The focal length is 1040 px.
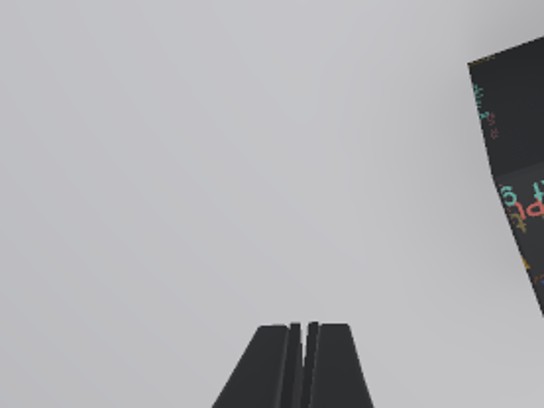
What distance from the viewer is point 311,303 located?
26.3 centimetres

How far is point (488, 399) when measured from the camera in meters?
0.271

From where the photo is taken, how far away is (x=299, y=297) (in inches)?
10.33

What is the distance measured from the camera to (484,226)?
0.248 meters

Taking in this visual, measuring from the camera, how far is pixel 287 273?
260 mm
